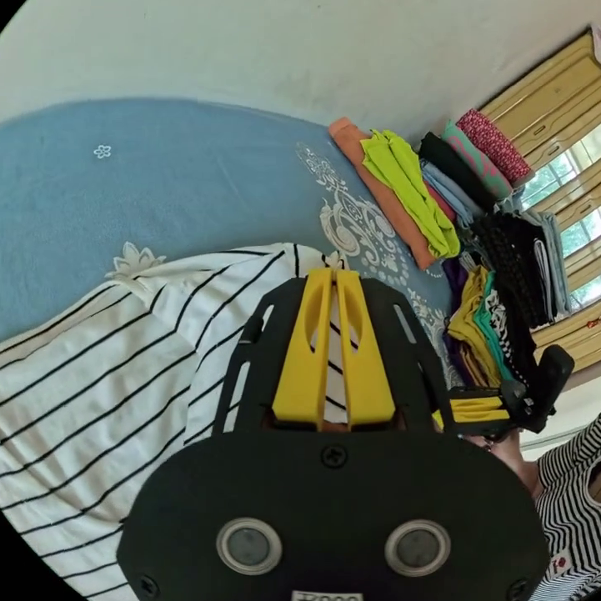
Question: Where along the depth axis is the spot at pixel [423, 266], counting from the camera? A rough figure will do.
Answer: In this image, the depth of the spot at pixel [423, 266] is roughly 500 millimeters.

Question: Of the spot at pixel [454, 259] and the spot at pixel [281, 202], which sits deeper in the scene?
Answer: Of the two, the spot at pixel [454, 259] and the spot at pixel [281, 202], the farther is the spot at pixel [454, 259].

Question: Which is closer to where the photo was taken from, the spot at pixel [258, 159] or the spot at pixel [299, 136]?
Answer: Comparing the spot at pixel [258, 159] with the spot at pixel [299, 136], the nearer to the camera is the spot at pixel [258, 159].

Question: How far is it from the spot at pixel [423, 266] over to the spot at pixel [216, 177]? A rough figure will do.
Answer: The direct distance between the spot at pixel [423, 266] and the spot at pixel [216, 177] works out to 469 millimeters.

